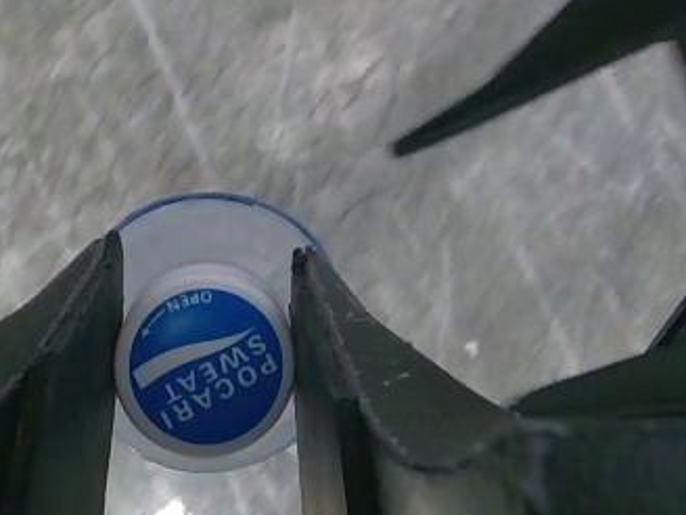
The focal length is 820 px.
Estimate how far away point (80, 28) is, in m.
0.387
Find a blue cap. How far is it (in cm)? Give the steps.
Pixel: (203, 365)
Endpoints: (203, 264), (203, 469)
Size in pixels = 469 − 264 = 205 px
Actual size ≈ 3.3 cm
Distance = focal length × actual size / size in pixels = 820 × 3.3 / 205 = 13.2 cm
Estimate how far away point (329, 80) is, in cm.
40.7
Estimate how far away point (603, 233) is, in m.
0.423
